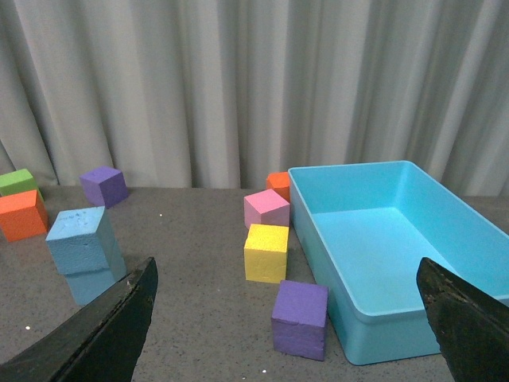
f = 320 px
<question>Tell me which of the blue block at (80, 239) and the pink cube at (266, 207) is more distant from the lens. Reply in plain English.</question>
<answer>My answer is the pink cube.</answer>
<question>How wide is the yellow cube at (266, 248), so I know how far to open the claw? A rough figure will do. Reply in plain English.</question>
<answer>About 0.06 m.</answer>
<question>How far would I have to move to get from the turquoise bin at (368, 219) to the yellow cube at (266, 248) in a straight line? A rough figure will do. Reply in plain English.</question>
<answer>0.27 m or so.</answer>
